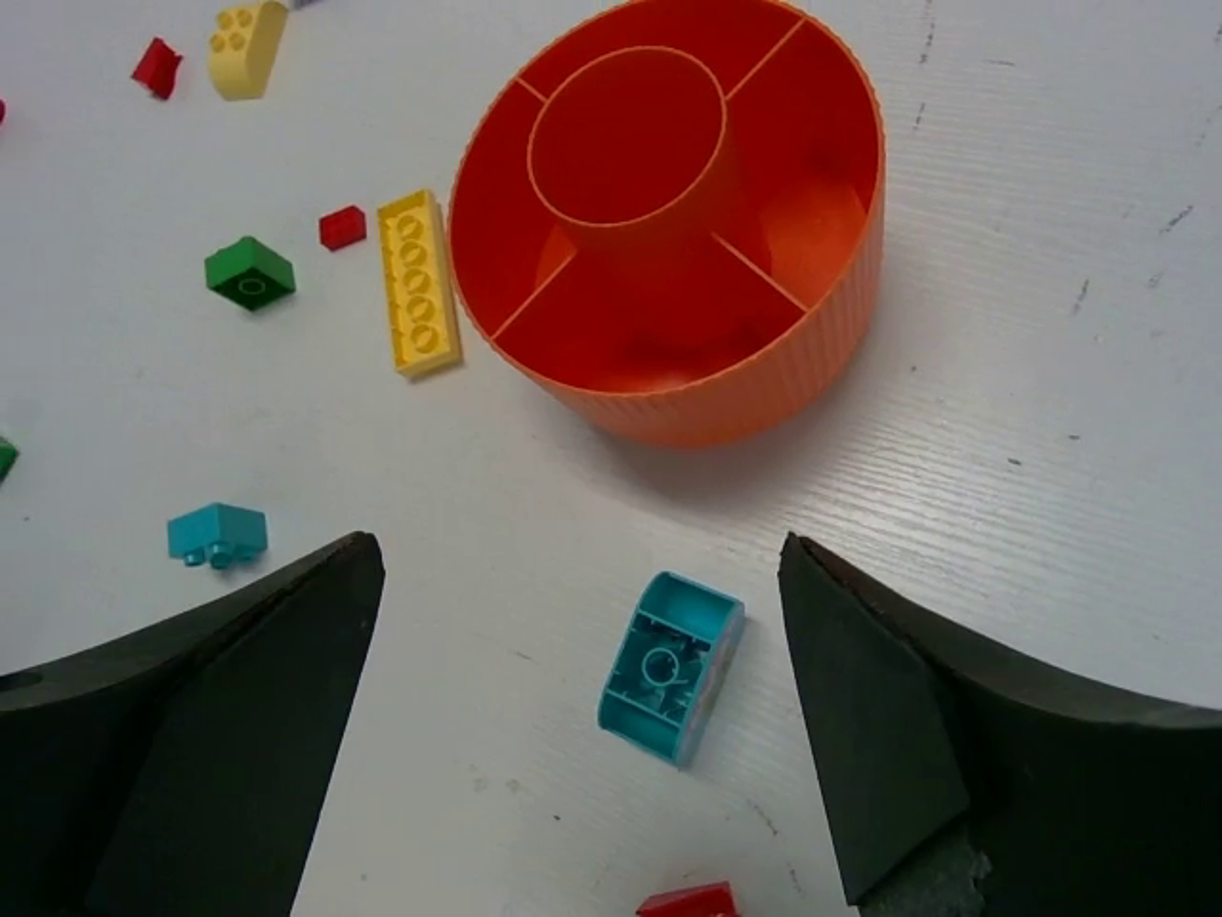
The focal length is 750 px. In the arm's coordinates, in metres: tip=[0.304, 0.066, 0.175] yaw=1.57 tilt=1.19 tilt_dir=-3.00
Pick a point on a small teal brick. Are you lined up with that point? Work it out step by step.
Small teal brick: pixel (222, 533)
Spot straight below the gripper: (710, 613)
Error right in the image: about -0.234 m
Error up in the image: about 0.041 m
Image right, in the arm's axes = (cos(yaw), sin(yaw)) = (cos(1.57), sin(1.57)) = (0.001, 1.000)
Image up, in the arm's axes = (-sin(yaw), cos(yaw)) = (-1.000, 0.001)
Move = error right * image right + error up * image up = -0.234 * (0.001, 1.000) + 0.041 * (-1.000, 0.001) = (-0.041, -0.234) m
Target = tip + move = (0.304, 0.066) + (-0.041, -0.234) = (0.263, -0.168) m
Length of the move = sqrt((-0.041)^2 + (-0.234)^2) = 0.238 m
Lined up (within 0.02 m)? 0.238 >= 0.02, so no
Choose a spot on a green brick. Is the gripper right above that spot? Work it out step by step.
Green brick: pixel (249, 272)
Spot straight below the gripper: (710, 613)
Error right in the image: about -0.238 m
Error up in the image: about 0.179 m
Image right, in the arm's axes = (cos(yaw), sin(yaw)) = (cos(1.57), sin(1.57)) = (0.001, 1.000)
Image up, in the arm's axes = (-sin(yaw), cos(yaw)) = (-1.000, 0.001)
Move = error right * image right + error up * image up = -0.238 * (0.001, 1.000) + 0.179 * (-1.000, 0.001) = (-0.179, -0.238) m
Target = tip + move = (0.304, 0.066) + (-0.179, -0.238) = (0.125, -0.172) m
Length of the move = sqrt((-0.179)^2 + (-0.238)^2) = 0.298 m
Lined up (within 0.02 m)? 0.298 >= 0.02, so no
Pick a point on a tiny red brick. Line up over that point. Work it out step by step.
Tiny red brick: pixel (340, 228)
Spot straight below the gripper: (710, 613)
Error right in the image: about -0.198 m
Error up in the image: about 0.209 m
Image right, in the arm's axes = (cos(yaw), sin(yaw)) = (cos(1.57), sin(1.57)) = (0.001, 1.000)
Image up, in the arm's axes = (-sin(yaw), cos(yaw)) = (-1.000, 0.001)
Move = error right * image right + error up * image up = -0.198 * (0.001, 1.000) + 0.209 * (-1.000, 0.001) = (-0.209, -0.198) m
Target = tip + move = (0.304, 0.066) + (-0.209, -0.198) = (0.095, -0.132) m
Length of the move = sqrt((-0.209)^2 + (-0.198)^2) = 0.288 m
Lined up already (within 0.02 m)? 0.288 >= 0.02, so no
